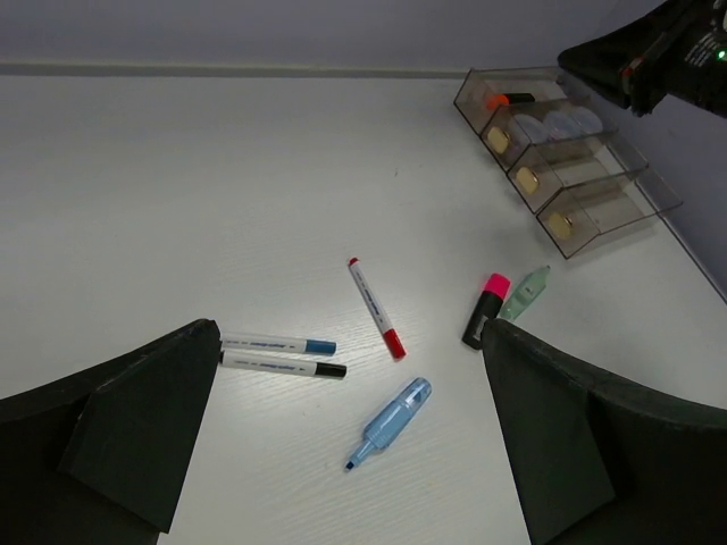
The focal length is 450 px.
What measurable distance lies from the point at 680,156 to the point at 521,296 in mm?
463

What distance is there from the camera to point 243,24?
1.914ft

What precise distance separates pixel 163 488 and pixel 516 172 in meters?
0.63

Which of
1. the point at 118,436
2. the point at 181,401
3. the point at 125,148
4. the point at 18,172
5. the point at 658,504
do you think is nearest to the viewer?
the point at 658,504

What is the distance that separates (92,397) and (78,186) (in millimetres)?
452

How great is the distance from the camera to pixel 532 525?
0.11 metres

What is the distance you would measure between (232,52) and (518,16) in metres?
0.47

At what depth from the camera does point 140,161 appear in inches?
19.09

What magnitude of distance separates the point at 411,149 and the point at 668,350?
0.44 meters

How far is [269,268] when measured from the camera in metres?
0.47

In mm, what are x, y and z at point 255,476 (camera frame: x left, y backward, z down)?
(92, -365, 163)

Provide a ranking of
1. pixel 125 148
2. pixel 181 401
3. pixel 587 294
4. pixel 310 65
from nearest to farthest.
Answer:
pixel 181 401, pixel 125 148, pixel 587 294, pixel 310 65

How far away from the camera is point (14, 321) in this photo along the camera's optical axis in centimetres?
36.9

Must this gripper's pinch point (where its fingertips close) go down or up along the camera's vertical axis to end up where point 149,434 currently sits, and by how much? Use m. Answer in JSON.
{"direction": "down", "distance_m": 0.021}

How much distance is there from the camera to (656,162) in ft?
2.57

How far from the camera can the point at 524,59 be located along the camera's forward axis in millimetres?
828

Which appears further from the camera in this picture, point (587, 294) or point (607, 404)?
point (587, 294)

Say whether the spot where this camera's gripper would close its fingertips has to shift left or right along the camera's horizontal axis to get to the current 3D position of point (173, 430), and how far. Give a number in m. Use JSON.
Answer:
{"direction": "left", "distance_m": 0.045}

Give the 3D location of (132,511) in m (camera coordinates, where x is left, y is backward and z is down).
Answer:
(0.052, -0.097, 0.051)

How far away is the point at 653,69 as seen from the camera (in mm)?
404

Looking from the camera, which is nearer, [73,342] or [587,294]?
[73,342]

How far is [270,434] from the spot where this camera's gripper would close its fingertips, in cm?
27.5

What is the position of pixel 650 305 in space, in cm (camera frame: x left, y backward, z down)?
(-40.0, -62.0, 3.8)

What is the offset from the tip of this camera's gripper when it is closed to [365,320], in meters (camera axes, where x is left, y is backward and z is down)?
(-0.004, -0.320, 0.028)

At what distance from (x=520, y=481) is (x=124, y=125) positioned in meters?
0.55

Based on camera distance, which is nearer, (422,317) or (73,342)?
(73,342)

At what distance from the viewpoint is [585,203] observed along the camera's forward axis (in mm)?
692
